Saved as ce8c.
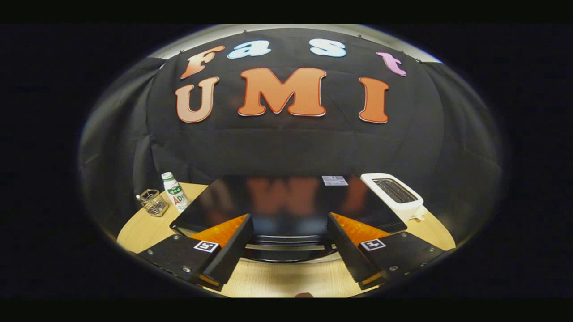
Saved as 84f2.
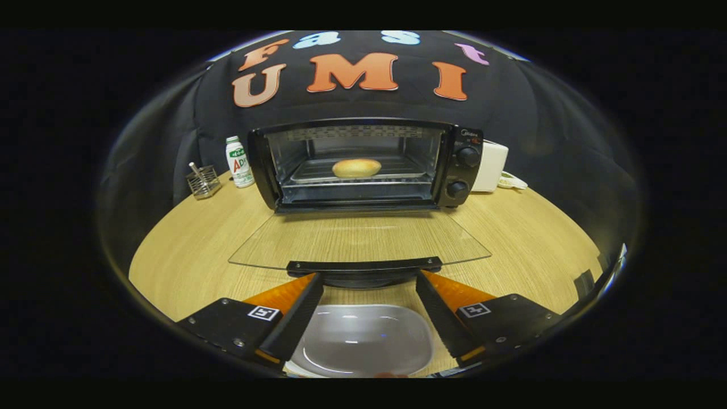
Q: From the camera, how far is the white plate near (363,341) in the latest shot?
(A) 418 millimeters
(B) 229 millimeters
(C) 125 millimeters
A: C
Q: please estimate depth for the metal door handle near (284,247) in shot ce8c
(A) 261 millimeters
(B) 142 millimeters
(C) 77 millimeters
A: B
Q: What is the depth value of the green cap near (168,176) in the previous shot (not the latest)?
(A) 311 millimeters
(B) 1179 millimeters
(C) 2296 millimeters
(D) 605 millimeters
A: A
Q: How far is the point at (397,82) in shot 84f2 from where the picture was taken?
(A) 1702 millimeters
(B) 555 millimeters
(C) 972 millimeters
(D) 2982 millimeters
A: B
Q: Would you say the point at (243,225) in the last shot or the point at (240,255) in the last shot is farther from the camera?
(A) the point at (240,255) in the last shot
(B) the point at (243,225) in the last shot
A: B
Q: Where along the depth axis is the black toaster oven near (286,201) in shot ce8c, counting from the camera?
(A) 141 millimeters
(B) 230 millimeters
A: B
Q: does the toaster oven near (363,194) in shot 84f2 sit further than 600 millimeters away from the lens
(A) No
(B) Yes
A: A
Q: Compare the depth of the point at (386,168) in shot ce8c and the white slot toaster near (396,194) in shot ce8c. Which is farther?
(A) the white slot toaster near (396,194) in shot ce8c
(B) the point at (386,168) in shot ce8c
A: B
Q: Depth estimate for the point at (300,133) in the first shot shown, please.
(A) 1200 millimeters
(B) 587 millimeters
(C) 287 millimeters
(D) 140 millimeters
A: B
